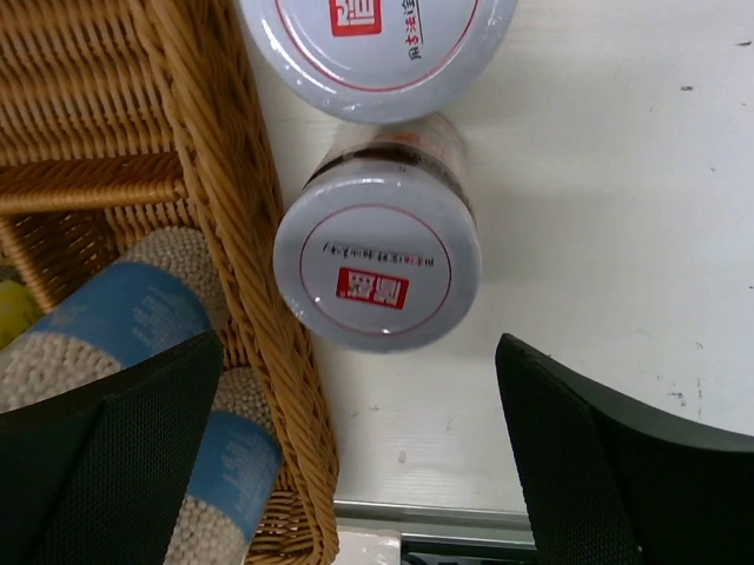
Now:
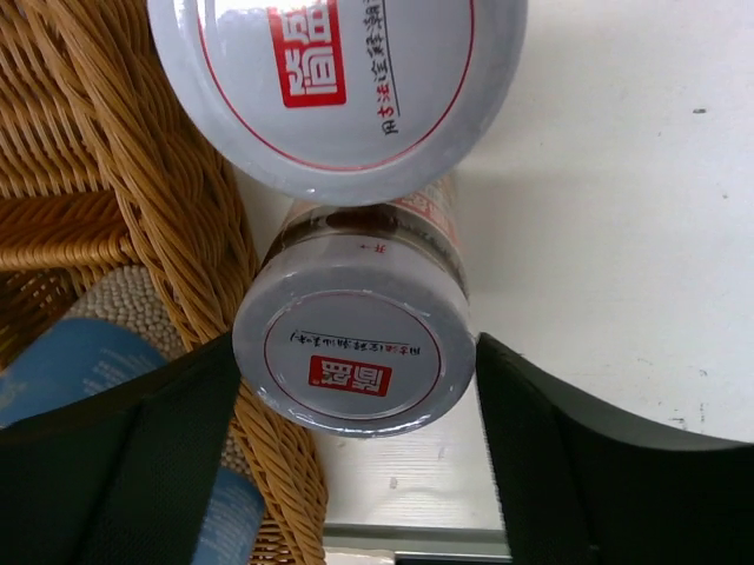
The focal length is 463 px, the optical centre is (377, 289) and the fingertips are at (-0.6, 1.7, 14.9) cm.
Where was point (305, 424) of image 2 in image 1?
[330, 341]
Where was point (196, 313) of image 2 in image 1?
[235, 250]
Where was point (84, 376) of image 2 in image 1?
[134, 305]
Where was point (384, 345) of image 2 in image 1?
[403, 256]
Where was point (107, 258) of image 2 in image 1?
[157, 205]
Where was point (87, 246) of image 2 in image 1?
[146, 186]
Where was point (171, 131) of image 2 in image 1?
[223, 90]
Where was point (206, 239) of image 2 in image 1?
[246, 192]
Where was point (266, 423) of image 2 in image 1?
[290, 364]
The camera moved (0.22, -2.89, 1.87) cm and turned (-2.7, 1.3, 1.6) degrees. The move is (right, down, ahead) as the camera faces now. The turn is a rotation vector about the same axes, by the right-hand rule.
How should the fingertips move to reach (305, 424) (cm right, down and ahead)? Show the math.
Same point in image 1: (330, 341)
Lens distortion: small
Corrected for the turn = (330, 341) rotated by (2.7, -1.3, -1.6) degrees = (321, 321)
Shift in y = 321 - 424 = -103 px
Pixels from centre = 321 - 289 = 32 px
Depth = (focal length * move down - pixels from centre * move ahead) / shift = (463 * (-2.89) - 32 * 1.87) / (-103) = (-1338.07 - 59.84) / (-103) = -1397.91 / (-103) = 13.6 cm
Right of the camera = (x - centre x) * depth / focal length = (305 - 377) * 13.6 / 463 = -2.1 cm
Down from the camera = (y - centre y) * depth / focal length = (424 - 289) * 13.6 / 463 = 4.0 cm
Offset = (right, down, depth) - fingertips = (-2.1, 4.0, 13.6) - (-0.6, 1.7, 14.9) = (-1.5, 2.3, -1.3) cm
Is that point where the fingertips would close? maybe
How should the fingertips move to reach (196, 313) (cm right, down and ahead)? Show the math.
Same point in image 1: (235, 250)
Lens distortion: small
Corrected for the turn = (235, 250) rotated by (2.7, -1.3, -1.6) degrees = (221, 232)
Shift in y = 232 - 313 = -81 px
Pixels from centre = 232 - 289 = -57 px
Depth = (focal length * move down - pixels from centre * move ahead) / shift = (463 * (-2.89) - (-57) * 1.87) / (-81) = (-1338.07 - (-106.59)) / (-81) = -1231.48 / (-81) = 15.2 cm
Right of the camera = (x - centre x) * depth / focal length = (196 - 377) * 15.2 / 463 = -5.9 cm
Down from the camera = (y - centre y) * depth / focal length = (313 - 289) * 15.2 / 463 = 0.8 cm
Offset = (right, down, depth) - fingertips = (-5.9, 0.8, 15.2) - (-0.6, 1.7, 14.9) = (-5.3, -0.9, 0.3) cm
Is that point where the fingertips would close? no
